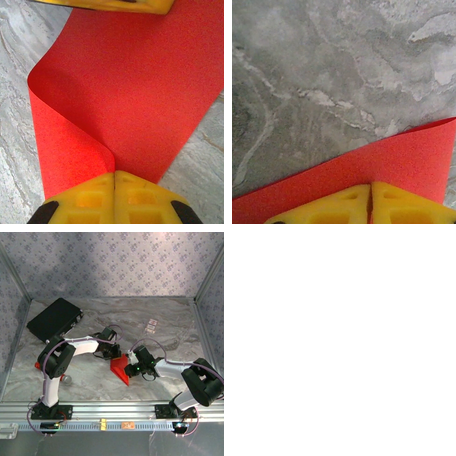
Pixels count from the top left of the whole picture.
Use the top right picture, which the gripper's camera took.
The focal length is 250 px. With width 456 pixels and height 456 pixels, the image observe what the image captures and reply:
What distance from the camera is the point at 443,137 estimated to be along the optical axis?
0.102m

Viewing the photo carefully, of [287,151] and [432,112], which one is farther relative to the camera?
[432,112]

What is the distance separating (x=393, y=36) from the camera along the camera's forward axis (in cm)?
7.3

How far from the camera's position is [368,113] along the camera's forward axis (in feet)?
0.260

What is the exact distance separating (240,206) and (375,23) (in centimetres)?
6.1

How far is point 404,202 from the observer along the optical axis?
7.3 cm

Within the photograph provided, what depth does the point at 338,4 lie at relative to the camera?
6.1cm

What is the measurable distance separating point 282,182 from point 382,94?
3.9 cm

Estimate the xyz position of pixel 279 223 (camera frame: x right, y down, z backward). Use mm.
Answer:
(-16, 28, -65)

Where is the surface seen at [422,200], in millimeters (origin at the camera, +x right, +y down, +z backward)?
(23, 26, -73)

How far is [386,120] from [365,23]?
34mm

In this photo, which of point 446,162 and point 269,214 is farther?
point 446,162

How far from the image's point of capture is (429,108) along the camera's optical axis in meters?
0.094

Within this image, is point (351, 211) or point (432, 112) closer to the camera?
point (351, 211)

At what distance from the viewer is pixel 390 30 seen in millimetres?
72

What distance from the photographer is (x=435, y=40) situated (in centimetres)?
8.3

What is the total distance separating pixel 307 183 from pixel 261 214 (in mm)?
14
